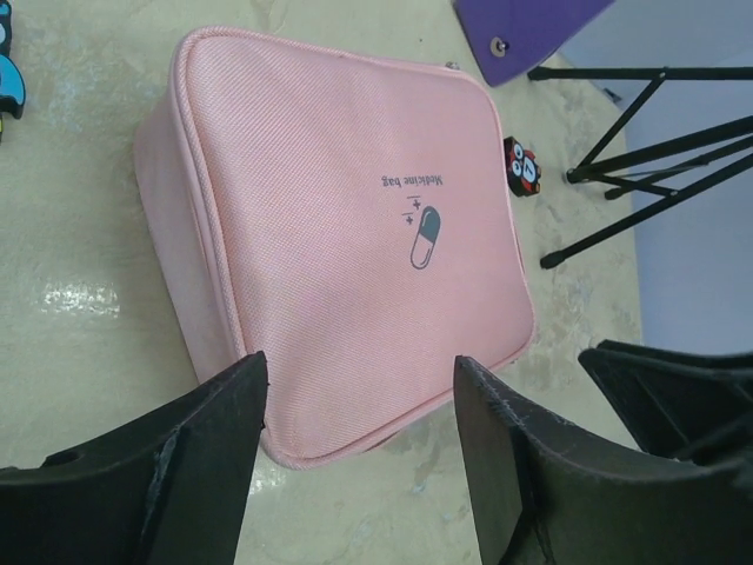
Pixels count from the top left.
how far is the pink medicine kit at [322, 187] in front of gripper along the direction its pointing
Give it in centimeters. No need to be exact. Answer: 11 cm
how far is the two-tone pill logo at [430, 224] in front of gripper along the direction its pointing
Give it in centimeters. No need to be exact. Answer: 14 cm
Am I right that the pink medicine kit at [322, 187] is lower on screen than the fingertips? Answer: no
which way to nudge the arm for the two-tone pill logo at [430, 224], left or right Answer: right
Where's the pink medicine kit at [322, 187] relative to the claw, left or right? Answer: left
